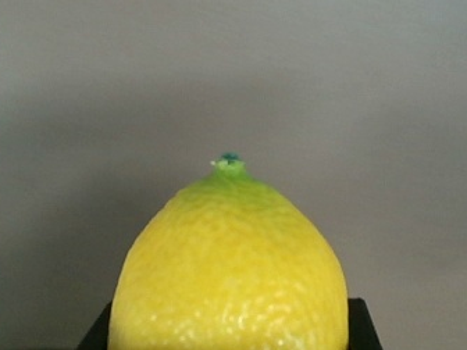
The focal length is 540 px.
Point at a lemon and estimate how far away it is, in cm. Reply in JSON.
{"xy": [230, 336], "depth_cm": 10.6}
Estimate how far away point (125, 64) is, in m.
0.250
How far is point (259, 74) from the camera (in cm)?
25.5
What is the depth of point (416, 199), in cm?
26.9
